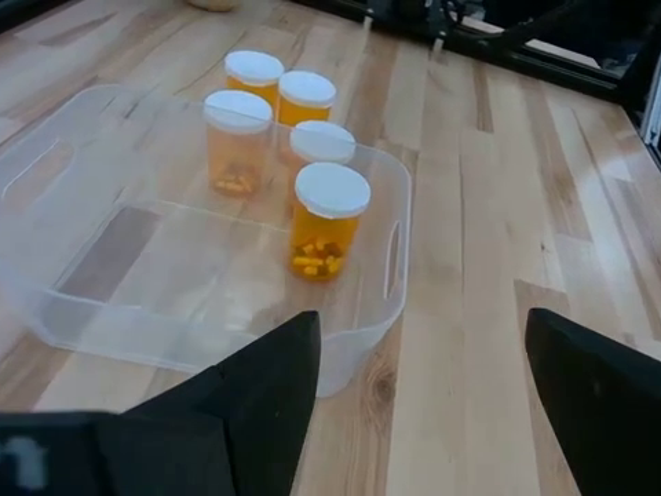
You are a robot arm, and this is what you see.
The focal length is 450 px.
best vertical move in the frame to get closer to the round white cap @ column 306, row 88: up
the on-screen vertical direction for getting the orange pill bottle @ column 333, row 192 to the round white cap @ column 306, row 88 is up
Compared with the jaws, the round white cap @ column 306, row 88 is further to the left in the image.
In the image, the sideways direction away from the orange pill bottle for the gripper is right.
